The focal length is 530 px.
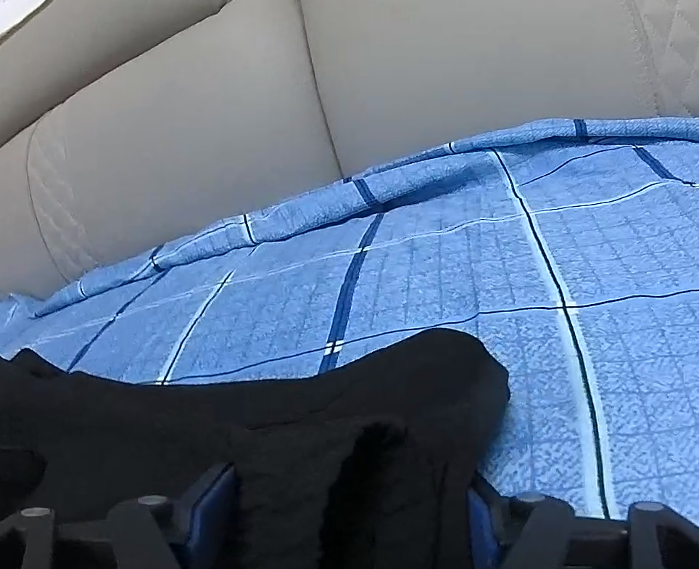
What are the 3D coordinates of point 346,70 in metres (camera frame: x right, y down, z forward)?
(-0.003, -0.195, 0.470)

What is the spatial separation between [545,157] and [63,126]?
522 millimetres

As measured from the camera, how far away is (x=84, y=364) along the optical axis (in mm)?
344

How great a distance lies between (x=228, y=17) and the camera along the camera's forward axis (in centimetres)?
50.2

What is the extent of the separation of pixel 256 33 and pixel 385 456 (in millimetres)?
473

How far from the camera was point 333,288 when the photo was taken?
0.303 metres

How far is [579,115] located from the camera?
394 mm

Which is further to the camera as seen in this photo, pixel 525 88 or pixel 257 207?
pixel 257 207

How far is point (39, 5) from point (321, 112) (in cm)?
41.1

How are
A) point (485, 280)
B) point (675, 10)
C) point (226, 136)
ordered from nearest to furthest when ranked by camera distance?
point (485, 280)
point (675, 10)
point (226, 136)

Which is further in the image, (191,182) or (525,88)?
(191,182)

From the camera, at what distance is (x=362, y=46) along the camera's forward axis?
457mm

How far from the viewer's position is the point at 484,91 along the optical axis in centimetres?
42.1

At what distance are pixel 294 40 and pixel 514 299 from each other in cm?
37.9

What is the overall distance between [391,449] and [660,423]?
0.087 metres

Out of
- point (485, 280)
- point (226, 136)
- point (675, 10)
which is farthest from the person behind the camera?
point (226, 136)

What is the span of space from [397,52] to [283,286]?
245 millimetres

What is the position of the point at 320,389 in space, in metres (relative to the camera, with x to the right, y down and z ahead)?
(-0.010, 0.036, 0.184)

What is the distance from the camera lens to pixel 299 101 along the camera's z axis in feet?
1.622

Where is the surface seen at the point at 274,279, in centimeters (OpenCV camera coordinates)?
(-4.8, -0.4, 35.1)

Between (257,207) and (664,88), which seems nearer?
(664,88)

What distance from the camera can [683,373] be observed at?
0.523 ft

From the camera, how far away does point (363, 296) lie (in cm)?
28.1
